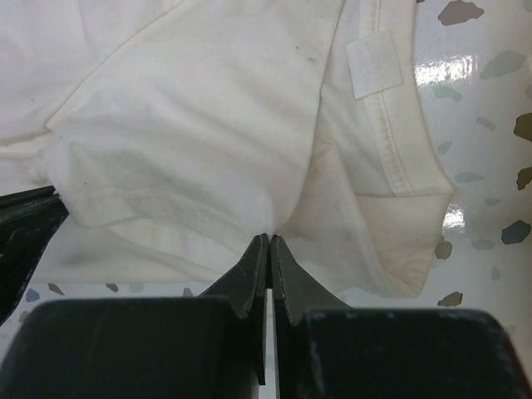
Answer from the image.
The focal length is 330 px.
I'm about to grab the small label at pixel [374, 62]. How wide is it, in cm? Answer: 2.6 cm.
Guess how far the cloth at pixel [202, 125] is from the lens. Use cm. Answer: 19.9 cm.
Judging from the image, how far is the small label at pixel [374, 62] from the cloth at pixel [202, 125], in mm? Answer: 106 mm.
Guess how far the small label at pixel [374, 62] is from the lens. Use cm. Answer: 18.3 cm.
